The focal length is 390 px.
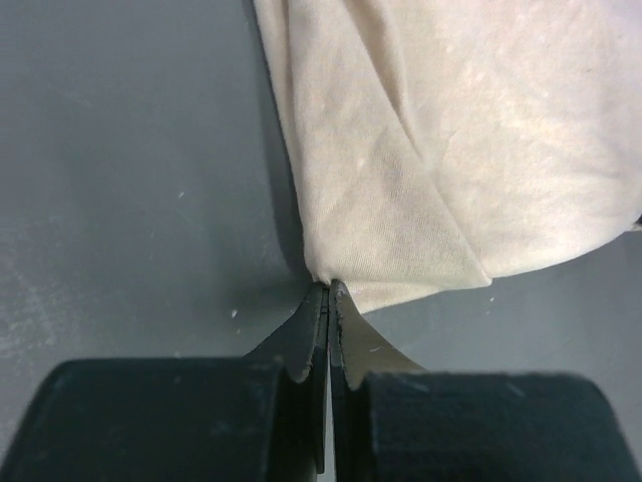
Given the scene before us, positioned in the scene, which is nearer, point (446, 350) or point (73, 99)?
point (73, 99)

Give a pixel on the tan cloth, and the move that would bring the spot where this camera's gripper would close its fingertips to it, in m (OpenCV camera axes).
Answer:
(451,152), offset (0.048, -0.054, 0.003)

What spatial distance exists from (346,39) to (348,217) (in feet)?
0.19

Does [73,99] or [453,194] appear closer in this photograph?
[73,99]

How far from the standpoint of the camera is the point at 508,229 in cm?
15.6

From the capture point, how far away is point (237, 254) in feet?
0.46

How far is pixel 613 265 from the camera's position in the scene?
0.22m

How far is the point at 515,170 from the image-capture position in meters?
0.16

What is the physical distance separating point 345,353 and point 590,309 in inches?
7.80

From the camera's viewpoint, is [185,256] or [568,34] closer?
[185,256]

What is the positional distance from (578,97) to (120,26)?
18.0 cm

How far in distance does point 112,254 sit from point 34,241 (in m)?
0.02

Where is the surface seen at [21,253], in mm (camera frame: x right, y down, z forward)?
(-92, 4, 116)

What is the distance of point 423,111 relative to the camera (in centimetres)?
14.7

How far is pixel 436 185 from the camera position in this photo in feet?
0.49

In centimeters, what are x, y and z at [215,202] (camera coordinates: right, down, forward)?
(-3.9, -1.4, 13.6)

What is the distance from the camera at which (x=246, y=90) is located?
0.448 ft

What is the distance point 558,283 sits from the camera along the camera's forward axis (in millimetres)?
205
